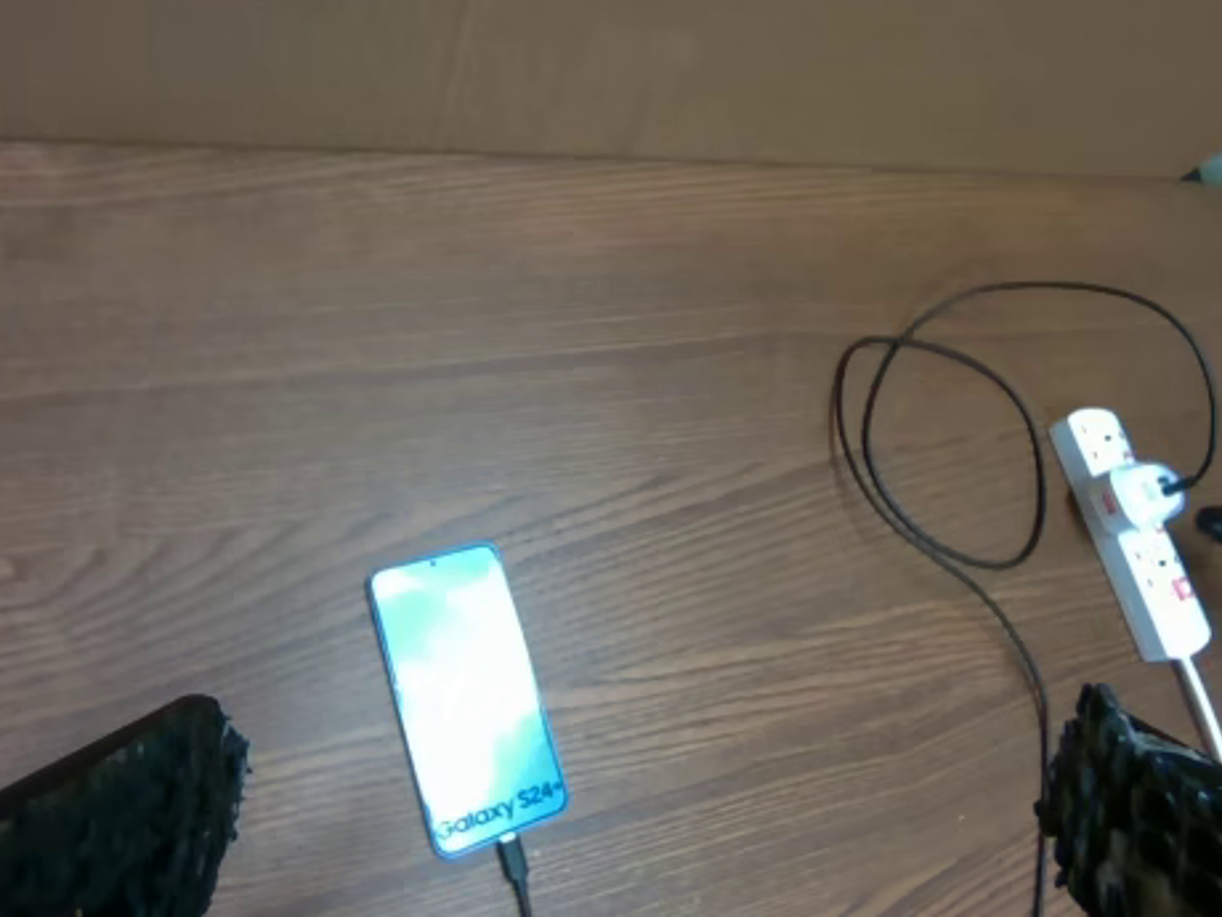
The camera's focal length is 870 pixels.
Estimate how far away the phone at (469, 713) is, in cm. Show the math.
Physical span ~ 15.5 cm
Edges: (426, 560), (504, 833)
Span in the image = sqrt((504 - 426)**2 + (833 - 560)**2) = 284 px
Depth = focal length * physical span / span in the image = 870 * 15.5 / 284 = 47.5 cm
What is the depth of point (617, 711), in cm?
51.5
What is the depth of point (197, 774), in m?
0.089
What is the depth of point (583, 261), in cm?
62.3
